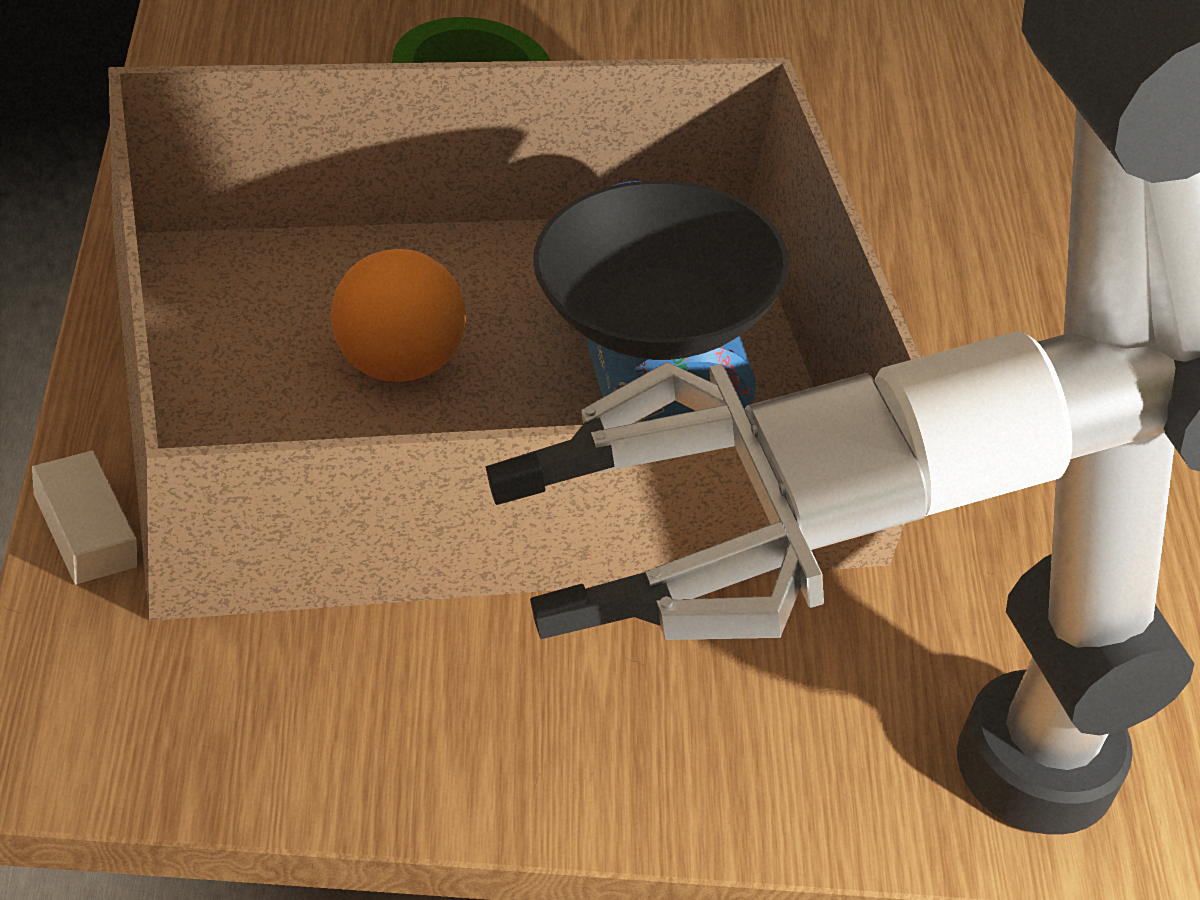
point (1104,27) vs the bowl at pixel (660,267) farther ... the bowl at pixel (660,267)
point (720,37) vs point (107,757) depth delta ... 48.3 centimetres
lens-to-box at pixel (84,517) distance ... 111.1 centimetres
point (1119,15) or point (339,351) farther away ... point (339,351)
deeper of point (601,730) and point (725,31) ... point (725,31)
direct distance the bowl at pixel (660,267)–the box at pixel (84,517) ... 33.9 centimetres
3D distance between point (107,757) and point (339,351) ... 30.4 centimetres
